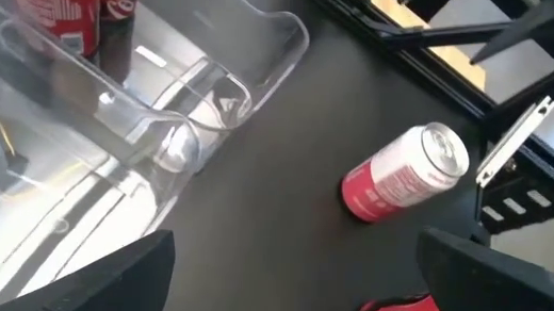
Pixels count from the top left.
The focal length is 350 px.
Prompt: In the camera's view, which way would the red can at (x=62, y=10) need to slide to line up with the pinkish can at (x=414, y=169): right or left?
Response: Right.

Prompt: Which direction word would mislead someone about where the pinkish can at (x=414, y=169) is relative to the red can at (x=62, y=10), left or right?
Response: Left.

